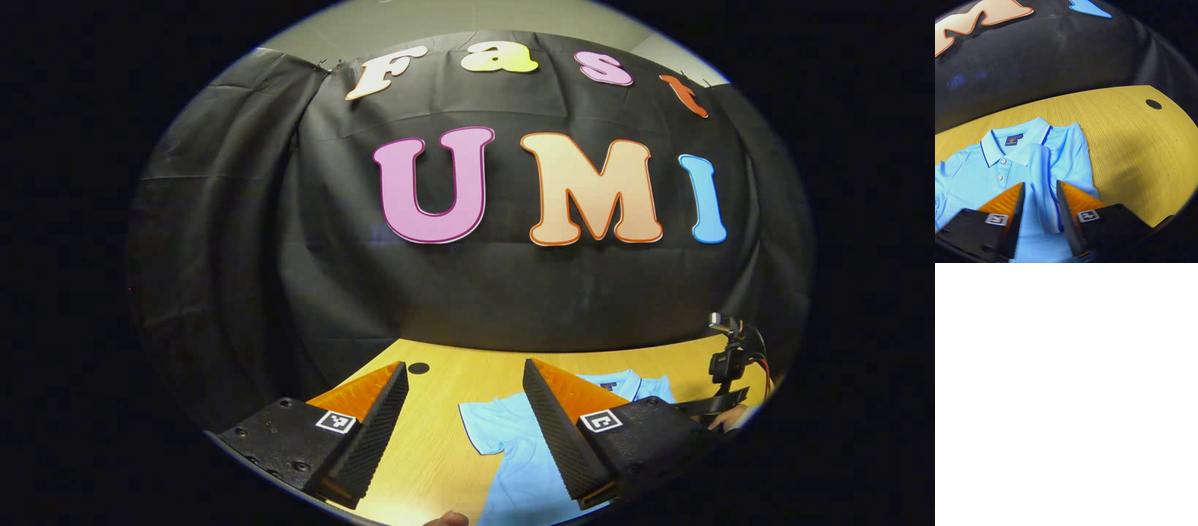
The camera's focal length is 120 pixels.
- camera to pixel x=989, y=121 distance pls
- 30.3 cm
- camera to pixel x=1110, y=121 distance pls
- 24.8 cm
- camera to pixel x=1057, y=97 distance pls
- 35.1 cm
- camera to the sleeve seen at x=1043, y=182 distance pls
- 14.5 cm
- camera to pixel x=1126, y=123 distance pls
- 23.9 cm
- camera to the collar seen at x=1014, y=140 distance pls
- 23.0 cm
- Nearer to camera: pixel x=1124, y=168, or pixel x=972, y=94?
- Pixel x=1124, y=168
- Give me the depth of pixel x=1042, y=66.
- 27.6 cm
